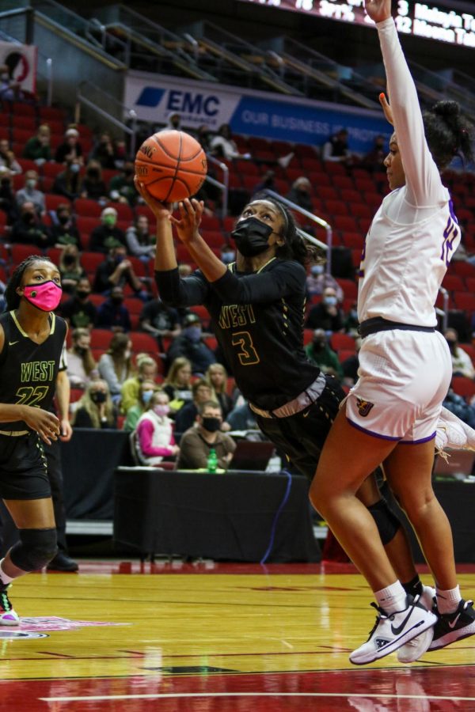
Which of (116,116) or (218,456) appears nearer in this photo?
(218,456)

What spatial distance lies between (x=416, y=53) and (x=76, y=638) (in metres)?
23.1

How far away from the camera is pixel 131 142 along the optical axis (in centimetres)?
1945

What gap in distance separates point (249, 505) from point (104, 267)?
17.5ft

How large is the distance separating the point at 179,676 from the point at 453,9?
2015cm

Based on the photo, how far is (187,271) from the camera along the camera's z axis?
13195mm

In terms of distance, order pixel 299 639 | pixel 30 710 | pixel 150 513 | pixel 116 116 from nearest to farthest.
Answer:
pixel 30 710
pixel 299 639
pixel 150 513
pixel 116 116

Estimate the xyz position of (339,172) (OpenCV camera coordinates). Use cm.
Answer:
(191, -345, 2178)

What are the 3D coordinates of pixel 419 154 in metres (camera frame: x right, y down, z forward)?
(0.59, -0.65, 3.75)

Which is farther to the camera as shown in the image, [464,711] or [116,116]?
[116,116]

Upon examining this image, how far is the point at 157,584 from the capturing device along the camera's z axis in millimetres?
7695

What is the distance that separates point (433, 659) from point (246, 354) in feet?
4.47

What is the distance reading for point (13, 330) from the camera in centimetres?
512

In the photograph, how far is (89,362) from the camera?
11.9 meters

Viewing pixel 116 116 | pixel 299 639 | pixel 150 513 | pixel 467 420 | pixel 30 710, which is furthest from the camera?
pixel 116 116

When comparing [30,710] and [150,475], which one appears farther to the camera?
[150,475]

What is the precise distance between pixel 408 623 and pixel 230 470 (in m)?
6.21

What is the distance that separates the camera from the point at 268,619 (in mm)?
5754

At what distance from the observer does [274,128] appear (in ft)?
73.3

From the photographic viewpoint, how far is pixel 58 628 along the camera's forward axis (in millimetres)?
5090

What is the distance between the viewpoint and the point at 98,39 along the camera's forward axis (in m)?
21.0

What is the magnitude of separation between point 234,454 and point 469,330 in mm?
8586

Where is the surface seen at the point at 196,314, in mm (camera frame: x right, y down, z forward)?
(-515, -525, 14617)
